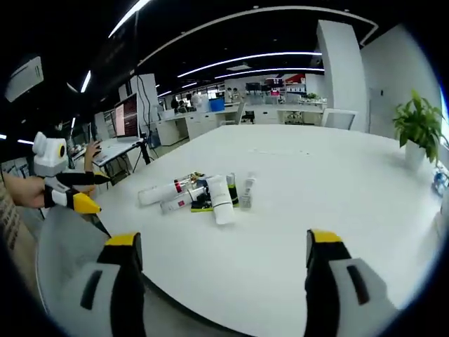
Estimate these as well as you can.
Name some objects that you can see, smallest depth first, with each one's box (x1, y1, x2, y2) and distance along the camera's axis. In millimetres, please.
white squeeze tube: [206, 176, 235, 225]; 306 mm
clear plastic bottle: [239, 172, 256, 210]; 313 mm
white cylindrical bottle: [161, 187, 206, 213]; 353 mm
black and yellow pouch: [191, 180, 239, 213]; 357 mm
white squeeze tube: [138, 172, 202, 206]; 376 mm
white cylindrical bottle: [138, 183, 182, 206]; 376 mm
computer monitor: [115, 93, 140, 139]; 639 mm
laptop: [93, 93, 141, 166]; 655 mm
white chair: [321, 108, 357, 130]; 873 mm
white chair: [220, 102, 246, 126]; 2225 mm
blue box: [209, 98, 224, 112]; 2895 mm
white chair: [265, 95, 279, 105]; 3942 mm
white chair: [286, 93, 299, 104]; 4108 mm
computer monitor: [265, 78, 284, 88]; 4179 mm
computer monitor: [246, 82, 261, 91]; 4788 mm

